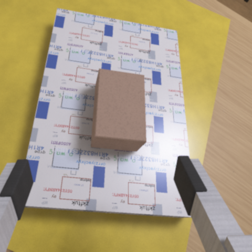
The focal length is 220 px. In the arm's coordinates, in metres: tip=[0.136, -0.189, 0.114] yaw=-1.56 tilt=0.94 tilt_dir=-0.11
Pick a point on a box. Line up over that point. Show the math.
Box: at (119, 111)
Going straight down, the gripper lands at: (91, 185)
Gap right in the picture ~ 0.022 m
Gap up in the picture ~ 0.060 m
Picture right, in the arm's axes = (cos(yaw), sin(yaw)) = (cos(-1.56), sin(-1.56)) = (0.011, -1.000)
Picture up, in the arm's axes = (-sin(yaw), cos(yaw)) = (1.000, 0.011)
Move = gap right * picture right + gap up * picture up = 0.022 * (0.011, -1.000) + 0.060 * (1.000, 0.011) = (0.060, -0.021) m
New position = tip + move = (0.136, -0.189) + (0.060, -0.021) = (0.196, -0.210) m
Length of the move = sqrt(0.060**2 + (-0.021)**2) = 0.064 m
Lined up to begin with (within 0.02 m)? 0.064 >= 0.02, so no
